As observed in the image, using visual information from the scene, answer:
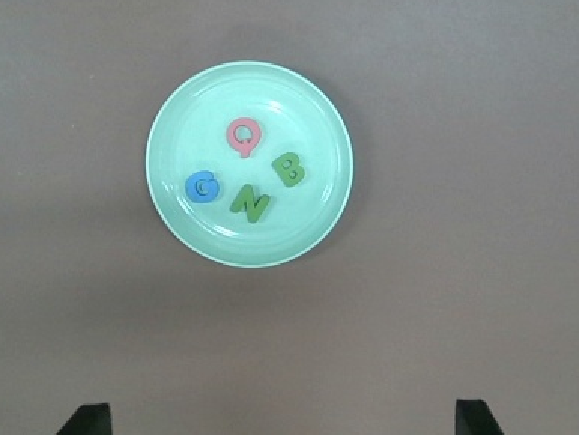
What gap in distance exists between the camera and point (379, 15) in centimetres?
54.6

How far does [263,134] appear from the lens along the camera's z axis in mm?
573

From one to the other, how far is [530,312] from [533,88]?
22.9 cm

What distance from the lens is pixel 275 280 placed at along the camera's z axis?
1.986 ft

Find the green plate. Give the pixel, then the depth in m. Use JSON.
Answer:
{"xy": [191, 130], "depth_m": 0.576}

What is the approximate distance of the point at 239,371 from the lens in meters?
0.628

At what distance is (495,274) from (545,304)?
0.062 m

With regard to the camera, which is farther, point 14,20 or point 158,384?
point 158,384

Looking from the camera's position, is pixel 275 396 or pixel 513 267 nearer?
pixel 513 267

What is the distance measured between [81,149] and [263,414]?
1.104ft

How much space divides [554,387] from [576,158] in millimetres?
245

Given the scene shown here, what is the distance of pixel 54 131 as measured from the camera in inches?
23.21

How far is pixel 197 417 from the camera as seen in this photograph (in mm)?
643

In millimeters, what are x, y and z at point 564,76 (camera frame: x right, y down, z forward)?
(267, -137, 544)

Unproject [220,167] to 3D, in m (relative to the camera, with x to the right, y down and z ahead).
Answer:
(-0.068, -0.050, 0.582)

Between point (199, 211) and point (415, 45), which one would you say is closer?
point (415, 45)

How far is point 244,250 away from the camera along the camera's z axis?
588 millimetres

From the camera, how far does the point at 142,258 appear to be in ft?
2.000
